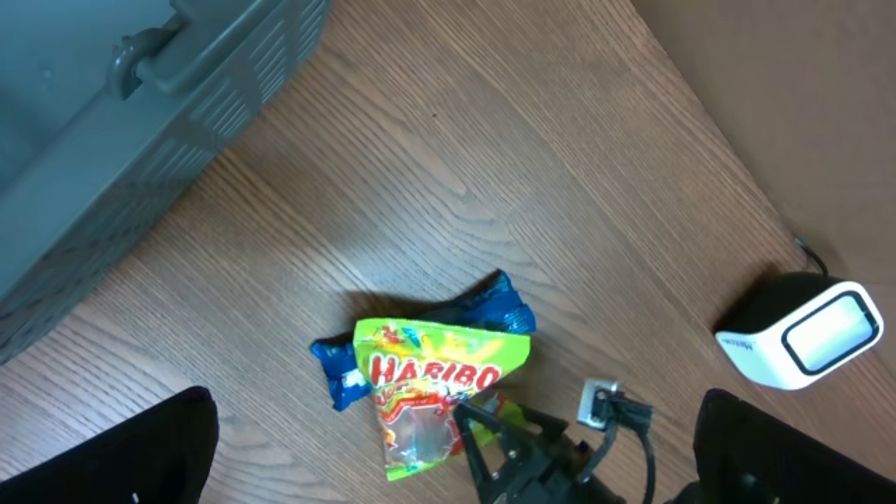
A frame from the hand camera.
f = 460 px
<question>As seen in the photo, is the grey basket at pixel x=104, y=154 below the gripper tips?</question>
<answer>no</answer>
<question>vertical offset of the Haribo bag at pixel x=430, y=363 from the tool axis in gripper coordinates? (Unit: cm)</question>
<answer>17.4 cm down</answer>
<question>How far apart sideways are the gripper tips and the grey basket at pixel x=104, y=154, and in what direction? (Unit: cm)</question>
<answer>12.4 cm to the left</answer>
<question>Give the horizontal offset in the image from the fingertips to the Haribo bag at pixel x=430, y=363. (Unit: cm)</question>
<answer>1.6 cm to the left</answer>
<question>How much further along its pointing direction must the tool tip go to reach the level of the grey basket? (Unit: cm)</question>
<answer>9.0 cm</answer>
